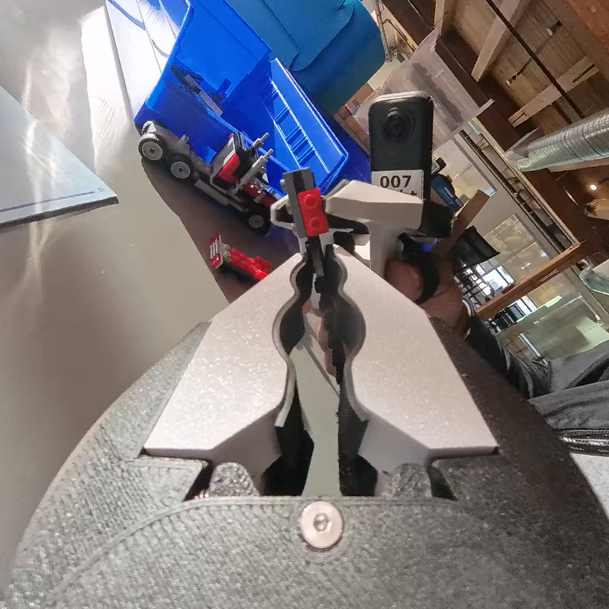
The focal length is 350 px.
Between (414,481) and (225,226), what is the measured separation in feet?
0.938

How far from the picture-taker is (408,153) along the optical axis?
243mm

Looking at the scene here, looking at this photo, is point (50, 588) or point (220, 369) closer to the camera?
point (50, 588)

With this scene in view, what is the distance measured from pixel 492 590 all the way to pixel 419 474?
1.7 centimetres

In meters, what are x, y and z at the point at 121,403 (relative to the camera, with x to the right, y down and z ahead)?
(-0.038, 0.020, 0.076)

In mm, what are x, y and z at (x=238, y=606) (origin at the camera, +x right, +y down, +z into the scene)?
(-8, 37, 45)

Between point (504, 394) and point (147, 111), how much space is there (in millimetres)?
331

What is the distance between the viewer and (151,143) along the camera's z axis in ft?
0.882

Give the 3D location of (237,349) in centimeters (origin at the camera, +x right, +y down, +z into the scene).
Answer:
(-1.6, 1.1, 8.7)

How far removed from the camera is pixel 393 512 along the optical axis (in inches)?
2.07

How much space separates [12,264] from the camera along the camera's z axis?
15.3 cm

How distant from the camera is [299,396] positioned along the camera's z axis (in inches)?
9.50

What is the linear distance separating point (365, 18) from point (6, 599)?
29.68 inches

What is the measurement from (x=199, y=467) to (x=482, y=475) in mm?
49

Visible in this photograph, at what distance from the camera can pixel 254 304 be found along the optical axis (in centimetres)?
10.2

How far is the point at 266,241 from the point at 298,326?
0.846 feet

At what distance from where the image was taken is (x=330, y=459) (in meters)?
0.229

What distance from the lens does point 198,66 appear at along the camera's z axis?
510 mm

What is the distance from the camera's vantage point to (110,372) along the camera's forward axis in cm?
15.7

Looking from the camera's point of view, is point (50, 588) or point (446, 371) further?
point (446, 371)
